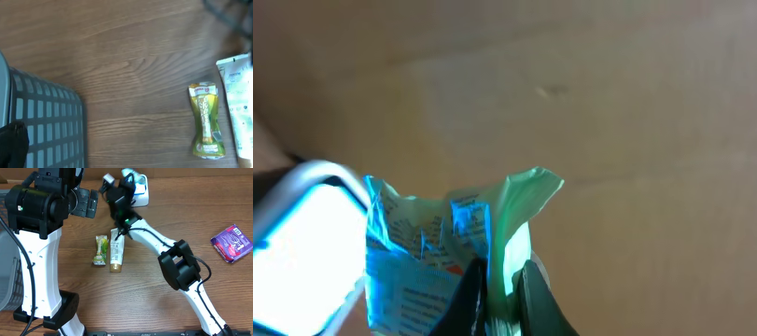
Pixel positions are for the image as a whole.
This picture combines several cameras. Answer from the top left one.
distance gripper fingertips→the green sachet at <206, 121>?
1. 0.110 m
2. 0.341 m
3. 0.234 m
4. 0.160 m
2
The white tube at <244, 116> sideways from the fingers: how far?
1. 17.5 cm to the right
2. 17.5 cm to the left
1
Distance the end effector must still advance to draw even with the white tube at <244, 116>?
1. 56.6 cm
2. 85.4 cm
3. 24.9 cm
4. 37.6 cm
3
